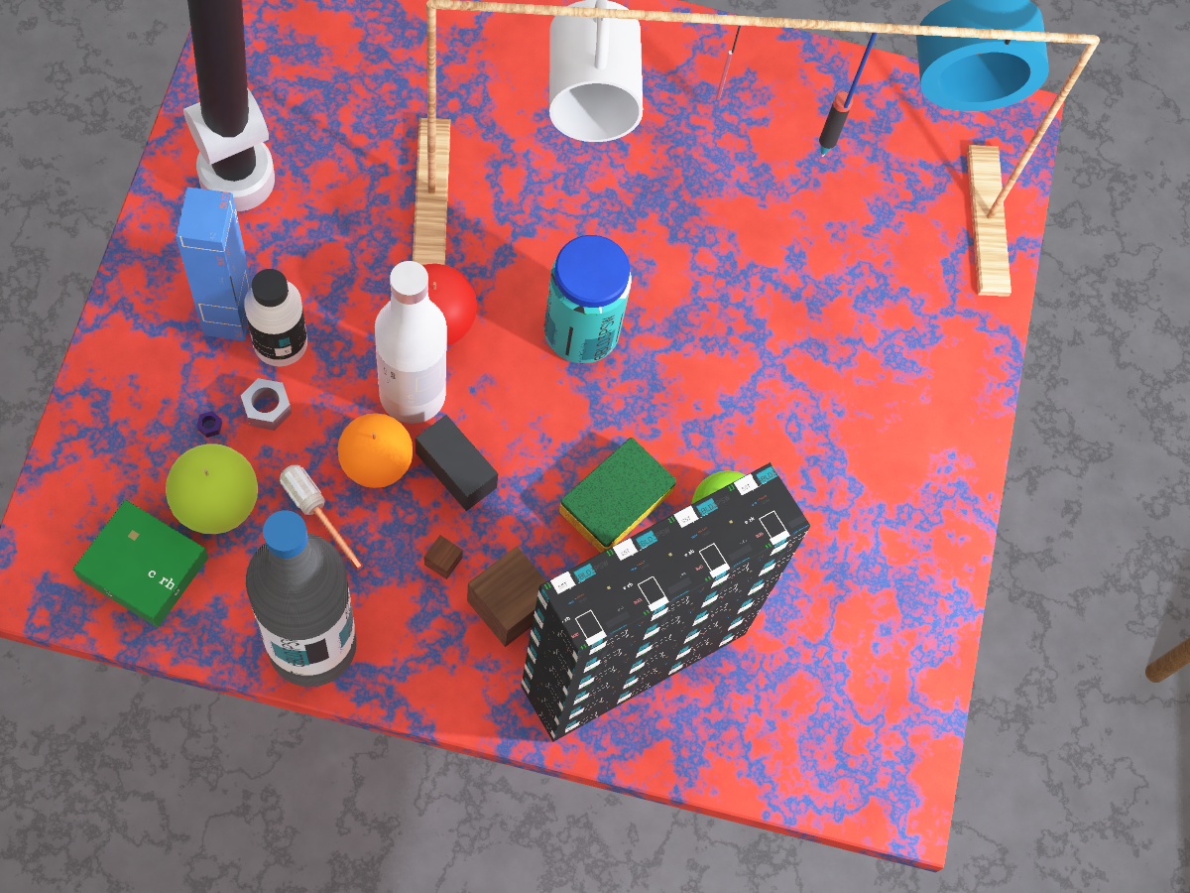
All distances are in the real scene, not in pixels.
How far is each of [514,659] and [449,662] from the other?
55 mm

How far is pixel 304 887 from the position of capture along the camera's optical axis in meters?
2.298

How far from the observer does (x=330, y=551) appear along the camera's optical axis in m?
1.359

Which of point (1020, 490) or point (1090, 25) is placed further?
point (1090, 25)

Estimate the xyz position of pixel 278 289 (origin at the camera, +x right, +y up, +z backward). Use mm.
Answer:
(-269, 134, -1526)

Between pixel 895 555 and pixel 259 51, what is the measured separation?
778 mm

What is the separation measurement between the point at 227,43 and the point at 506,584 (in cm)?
49.3

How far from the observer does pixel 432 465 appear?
1.585 metres

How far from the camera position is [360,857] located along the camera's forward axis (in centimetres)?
231.7

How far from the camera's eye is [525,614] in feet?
4.942

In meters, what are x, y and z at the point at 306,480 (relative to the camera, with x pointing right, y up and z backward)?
(-0.251, -0.030, -1.566)

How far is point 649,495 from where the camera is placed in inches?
62.20

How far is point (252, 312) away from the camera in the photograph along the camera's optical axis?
1548 mm

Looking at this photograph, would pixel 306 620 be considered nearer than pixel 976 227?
Yes

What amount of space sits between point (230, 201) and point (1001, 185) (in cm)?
74.8

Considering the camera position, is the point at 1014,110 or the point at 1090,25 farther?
the point at 1090,25

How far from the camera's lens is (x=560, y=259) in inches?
60.78
